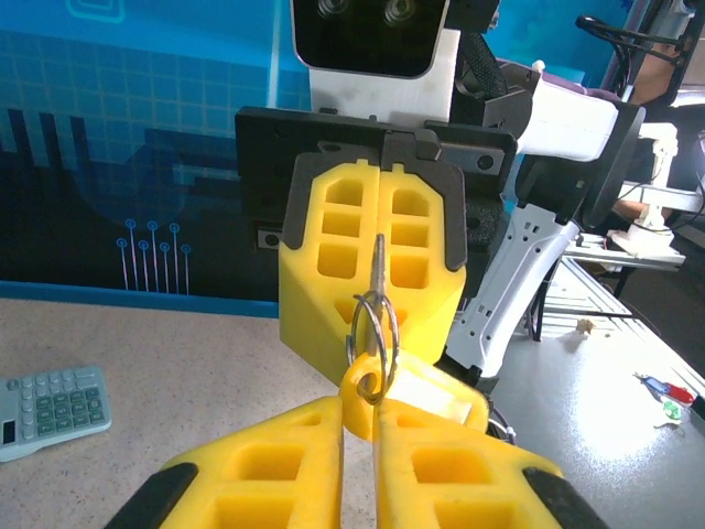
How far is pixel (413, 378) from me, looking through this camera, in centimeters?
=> Roughly 9.8 cm.
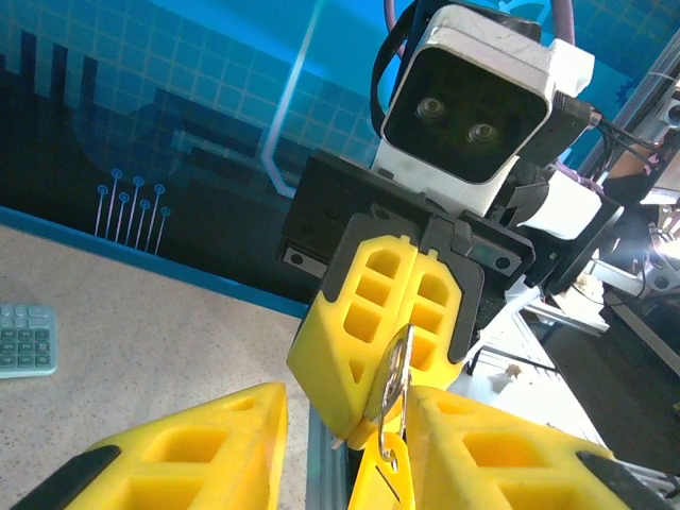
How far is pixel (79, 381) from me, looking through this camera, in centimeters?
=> Roughly 50.7 cm.
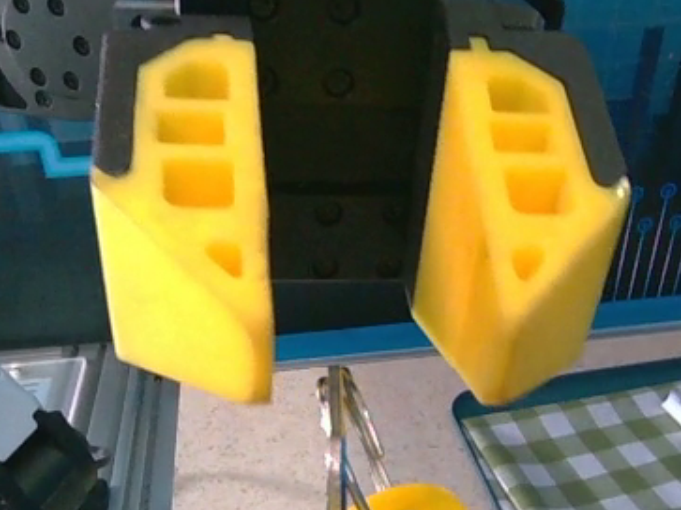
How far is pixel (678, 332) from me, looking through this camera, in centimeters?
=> Roughly 78.9 cm.
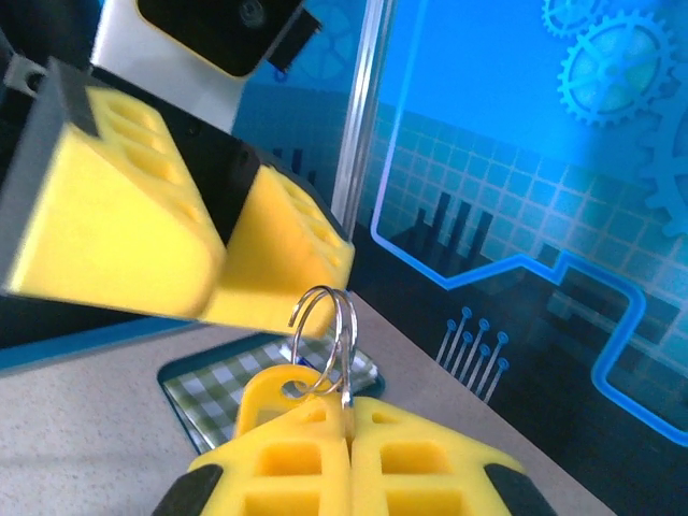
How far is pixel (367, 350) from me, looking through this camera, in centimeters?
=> Roughly 77.1 cm.
